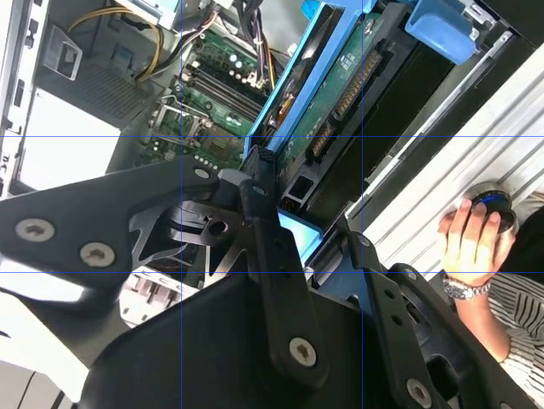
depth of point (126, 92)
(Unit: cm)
~38.4 cm
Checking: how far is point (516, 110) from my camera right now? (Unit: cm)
~46.3 cm
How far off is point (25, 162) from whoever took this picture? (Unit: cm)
~34.1 cm
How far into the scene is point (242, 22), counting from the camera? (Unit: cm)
~34.2 cm
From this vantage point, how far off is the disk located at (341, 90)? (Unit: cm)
~11.6 cm
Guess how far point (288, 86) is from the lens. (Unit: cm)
~17.7 cm
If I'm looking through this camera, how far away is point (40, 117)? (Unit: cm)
~31.5 cm
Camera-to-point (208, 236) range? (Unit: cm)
~10.8 cm
